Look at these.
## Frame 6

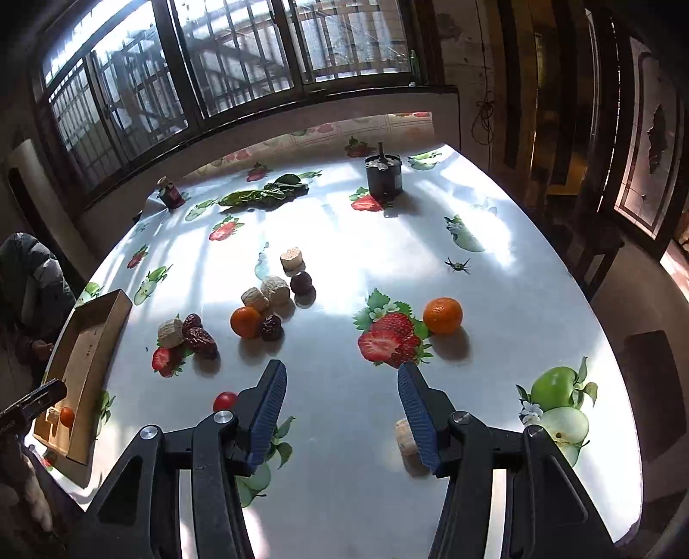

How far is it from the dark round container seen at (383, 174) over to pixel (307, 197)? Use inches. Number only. 6
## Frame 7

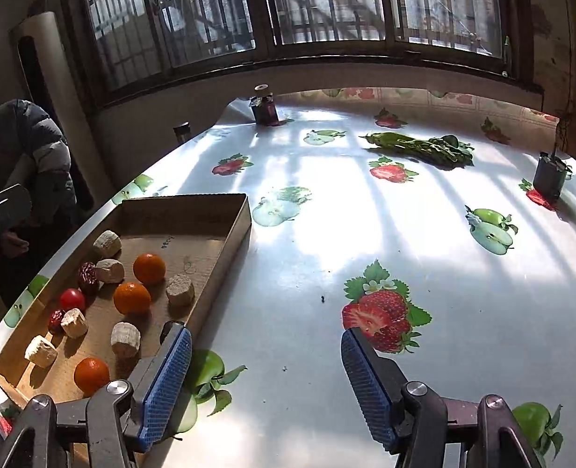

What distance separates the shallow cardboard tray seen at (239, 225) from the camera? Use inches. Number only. 11
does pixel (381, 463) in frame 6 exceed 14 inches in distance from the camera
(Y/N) N.
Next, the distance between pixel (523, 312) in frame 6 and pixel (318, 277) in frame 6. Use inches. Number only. 9
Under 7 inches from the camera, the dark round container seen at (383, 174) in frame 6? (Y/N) N.
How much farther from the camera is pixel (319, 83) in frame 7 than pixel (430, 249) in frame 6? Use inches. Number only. 35
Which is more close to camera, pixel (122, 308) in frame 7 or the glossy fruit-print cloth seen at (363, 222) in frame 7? pixel (122, 308) in frame 7
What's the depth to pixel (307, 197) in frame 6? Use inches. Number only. 18
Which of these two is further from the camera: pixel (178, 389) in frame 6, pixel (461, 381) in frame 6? pixel (178, 389) in frame 6
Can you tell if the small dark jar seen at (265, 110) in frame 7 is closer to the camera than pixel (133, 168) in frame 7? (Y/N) Y.
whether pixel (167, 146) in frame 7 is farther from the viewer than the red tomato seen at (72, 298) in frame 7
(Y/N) Y.
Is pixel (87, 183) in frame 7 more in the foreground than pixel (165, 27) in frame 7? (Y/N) N.
